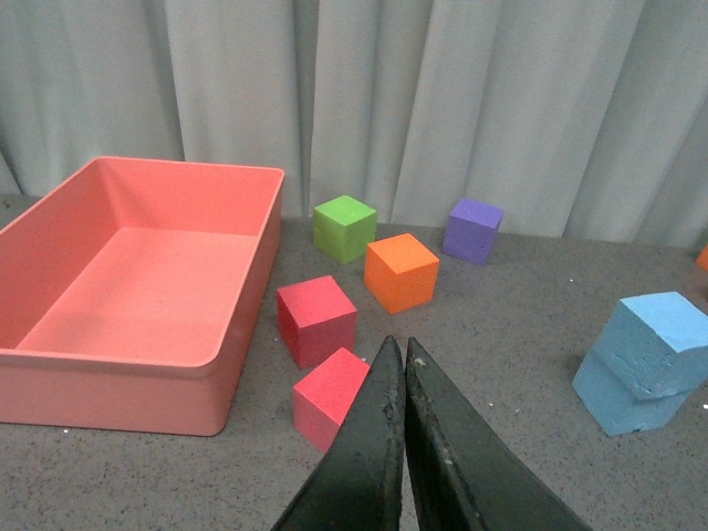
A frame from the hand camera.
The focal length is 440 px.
[request] Before the grasp: does the purple cube at (472, 226) fit within a 0.1 metres grip aperture?
[reply] yes
[request] What's the range from the camera to the purple cube at (472, 226)? No need to be exact.
[reply] about 0.58 metres
